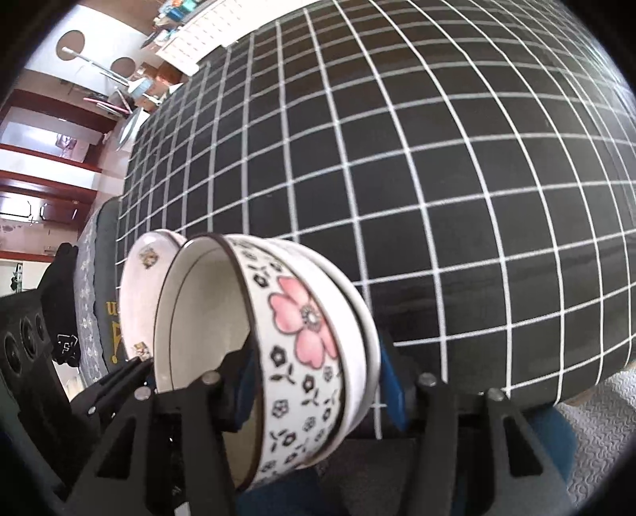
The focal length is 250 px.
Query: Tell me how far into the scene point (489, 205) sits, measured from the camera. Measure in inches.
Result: Approximately 5.3 inches.
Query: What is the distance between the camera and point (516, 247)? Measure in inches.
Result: About 4.9 inches.
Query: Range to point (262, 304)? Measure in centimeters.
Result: 6.9 centimeters from the camera.
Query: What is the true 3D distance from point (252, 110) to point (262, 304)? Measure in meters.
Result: They're about 0.252 meters apart.
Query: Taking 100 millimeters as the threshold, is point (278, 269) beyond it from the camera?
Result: Nope
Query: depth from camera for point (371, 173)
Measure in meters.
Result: Somewhere near 0.169 meters.
